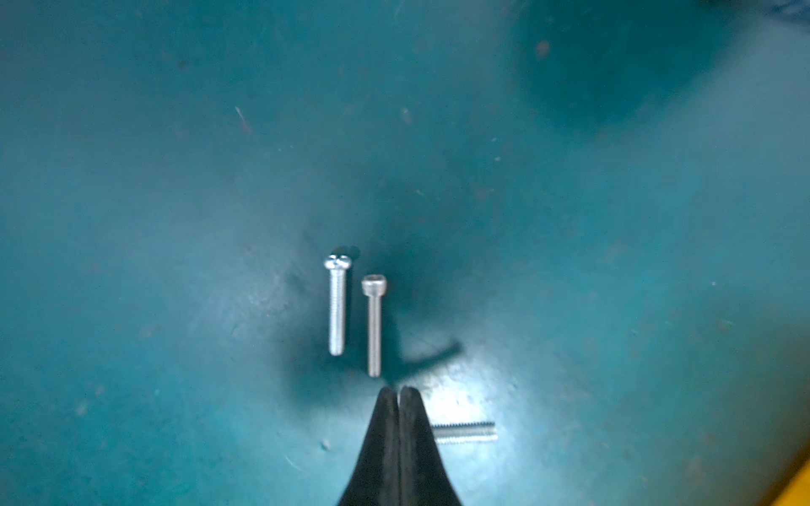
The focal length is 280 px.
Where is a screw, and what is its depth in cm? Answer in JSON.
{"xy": [338, 264], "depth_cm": 9.4}
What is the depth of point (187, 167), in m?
0.091
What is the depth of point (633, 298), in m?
0.108
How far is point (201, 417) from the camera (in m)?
0.103
